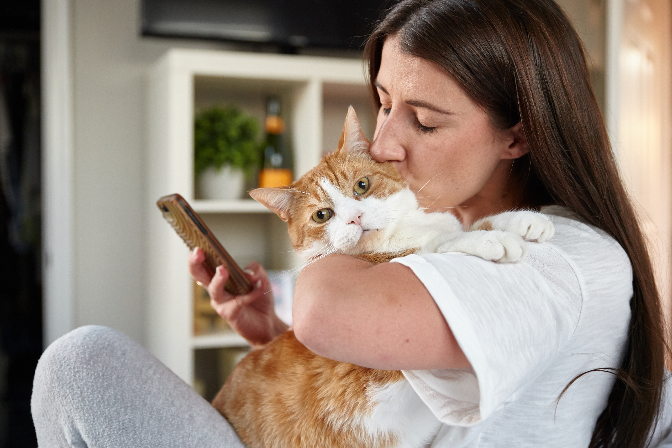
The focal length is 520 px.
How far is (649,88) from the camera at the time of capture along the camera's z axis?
297 cm

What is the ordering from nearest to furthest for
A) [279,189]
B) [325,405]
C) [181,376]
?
[325,405] < [279,189] < [181,376]

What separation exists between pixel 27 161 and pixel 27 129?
0.15 metres

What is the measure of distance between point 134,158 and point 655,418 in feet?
7.30

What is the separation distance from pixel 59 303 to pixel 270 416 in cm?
180

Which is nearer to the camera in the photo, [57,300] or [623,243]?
[623,243]

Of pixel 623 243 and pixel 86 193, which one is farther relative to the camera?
pixel 86 193

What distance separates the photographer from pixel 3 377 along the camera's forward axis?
8.45 ft

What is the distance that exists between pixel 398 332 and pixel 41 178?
2373 mm

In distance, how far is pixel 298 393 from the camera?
0.84m

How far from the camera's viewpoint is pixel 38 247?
8.11ft

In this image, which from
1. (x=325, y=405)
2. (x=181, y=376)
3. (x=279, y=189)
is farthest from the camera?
(x=181, y=376)

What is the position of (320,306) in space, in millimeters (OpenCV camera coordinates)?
(-17, 91, 570)

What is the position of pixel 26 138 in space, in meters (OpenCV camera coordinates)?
(-1.44, -0.40, 2.41)

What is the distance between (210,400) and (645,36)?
3.01 metres

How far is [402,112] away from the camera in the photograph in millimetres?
891

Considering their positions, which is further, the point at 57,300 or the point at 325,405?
the point at 57,300

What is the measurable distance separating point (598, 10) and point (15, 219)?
3.05 meters

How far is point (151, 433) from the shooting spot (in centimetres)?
80

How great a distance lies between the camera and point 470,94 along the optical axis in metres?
0.84

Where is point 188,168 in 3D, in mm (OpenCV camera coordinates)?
(-579, -218, 2037)

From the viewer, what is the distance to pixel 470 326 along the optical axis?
0.55 meters

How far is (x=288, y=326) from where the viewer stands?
125 cm
